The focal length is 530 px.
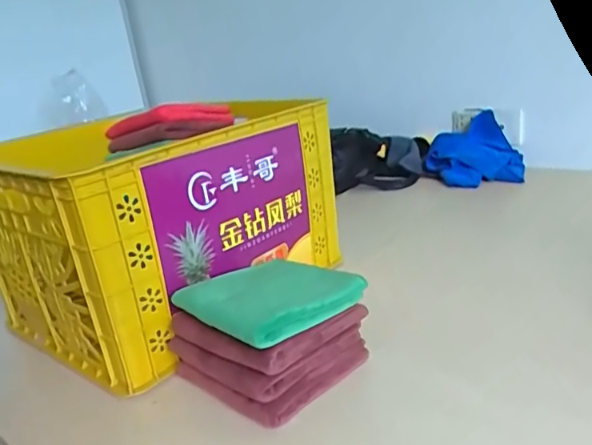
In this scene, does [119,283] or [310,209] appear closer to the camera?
[119,283]

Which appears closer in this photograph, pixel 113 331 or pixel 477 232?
pixel 113 331

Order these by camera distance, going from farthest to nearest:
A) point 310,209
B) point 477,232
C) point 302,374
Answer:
point 477,232, point 310,209, point 302,374

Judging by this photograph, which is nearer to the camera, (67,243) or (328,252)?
(67,243)

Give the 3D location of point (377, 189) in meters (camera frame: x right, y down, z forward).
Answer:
(0.223, -0.091, 1.462)

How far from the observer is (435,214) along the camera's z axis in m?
1.324

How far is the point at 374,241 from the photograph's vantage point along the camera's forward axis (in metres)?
1.227

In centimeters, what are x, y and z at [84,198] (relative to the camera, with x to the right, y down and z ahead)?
(-24.0, -2.7, 60.5)

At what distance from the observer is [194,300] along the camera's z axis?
651mm

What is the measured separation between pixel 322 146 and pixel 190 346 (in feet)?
1.503

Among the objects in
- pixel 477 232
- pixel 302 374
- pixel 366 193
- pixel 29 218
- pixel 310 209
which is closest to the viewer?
pixel 302 374

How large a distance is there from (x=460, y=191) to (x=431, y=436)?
38.10 inches

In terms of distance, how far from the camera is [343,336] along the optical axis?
65.2 centimetres

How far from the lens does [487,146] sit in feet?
4.758

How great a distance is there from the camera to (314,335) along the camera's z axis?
0.609 metres

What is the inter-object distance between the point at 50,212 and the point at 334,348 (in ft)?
1.282

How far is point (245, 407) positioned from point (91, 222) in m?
0.277

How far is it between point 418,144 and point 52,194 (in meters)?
1.322

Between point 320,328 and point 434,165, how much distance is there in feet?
3.379

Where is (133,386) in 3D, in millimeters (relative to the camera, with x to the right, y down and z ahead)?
(-204, 205, 668)

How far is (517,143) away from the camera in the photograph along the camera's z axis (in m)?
1.516

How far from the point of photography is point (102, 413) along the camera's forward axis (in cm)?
190.3

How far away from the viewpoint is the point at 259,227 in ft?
2.691
